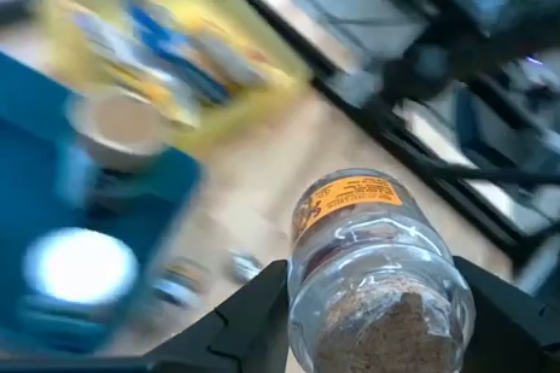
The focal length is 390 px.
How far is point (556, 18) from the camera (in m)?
0.390
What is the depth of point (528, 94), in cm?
105.2
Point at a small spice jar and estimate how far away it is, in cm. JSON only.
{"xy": [380, 318], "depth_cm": 7.0}
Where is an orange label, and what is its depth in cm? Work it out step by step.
Location: (348, 191)
Endpoints: (294, 215), (391, 185)
Span in the image = √((391 - 294)² + (215 - 185)²) = 102 px
Physical span ≈ 2.9 cm
Distance from the camera = focal length × physical span / span in the image = 390 × 2.9 / 102 = 11.1 cm
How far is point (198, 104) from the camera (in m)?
0.415
